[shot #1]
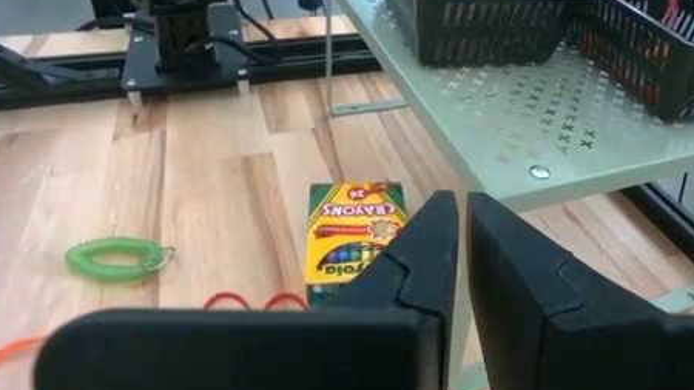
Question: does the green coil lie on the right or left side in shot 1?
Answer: left

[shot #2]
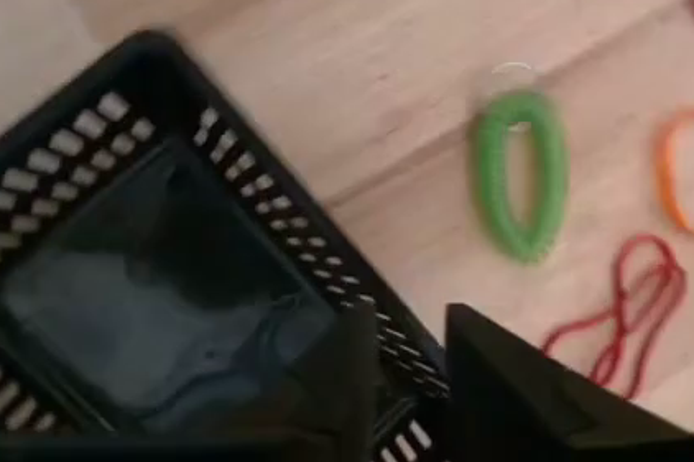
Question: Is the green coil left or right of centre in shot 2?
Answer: right

